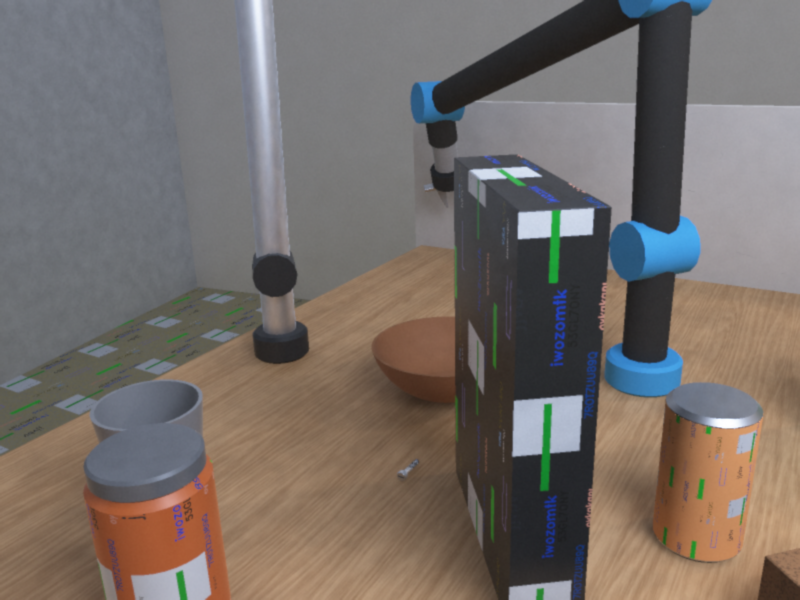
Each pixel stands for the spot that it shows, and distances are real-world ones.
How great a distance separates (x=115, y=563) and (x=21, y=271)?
9.196 ft

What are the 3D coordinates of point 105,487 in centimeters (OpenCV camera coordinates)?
(-17.5, 11.1, 43.0)

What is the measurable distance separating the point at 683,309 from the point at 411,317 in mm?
389

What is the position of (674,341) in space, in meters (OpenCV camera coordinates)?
(0.353, 0.053, 0.932)

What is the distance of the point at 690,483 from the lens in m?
0.53

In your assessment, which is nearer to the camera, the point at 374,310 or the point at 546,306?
the point at 546,306

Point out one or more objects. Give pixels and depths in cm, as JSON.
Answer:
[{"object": "box", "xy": [528, 368], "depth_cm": 42.4}]

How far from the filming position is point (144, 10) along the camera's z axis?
3367 mm

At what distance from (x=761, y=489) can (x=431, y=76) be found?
268.3cm

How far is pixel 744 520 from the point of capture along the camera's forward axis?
539mm

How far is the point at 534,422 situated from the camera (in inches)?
17.19

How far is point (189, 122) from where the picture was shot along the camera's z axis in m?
3.61

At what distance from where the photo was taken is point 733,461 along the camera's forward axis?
51.1 centimetres

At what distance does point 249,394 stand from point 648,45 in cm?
55.9

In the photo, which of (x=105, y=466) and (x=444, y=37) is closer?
(x=105, y=466)

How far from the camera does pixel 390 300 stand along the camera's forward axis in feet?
3.65

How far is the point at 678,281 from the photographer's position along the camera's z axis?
115.2 cm

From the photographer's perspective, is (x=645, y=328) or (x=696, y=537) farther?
(x=645, y=328)
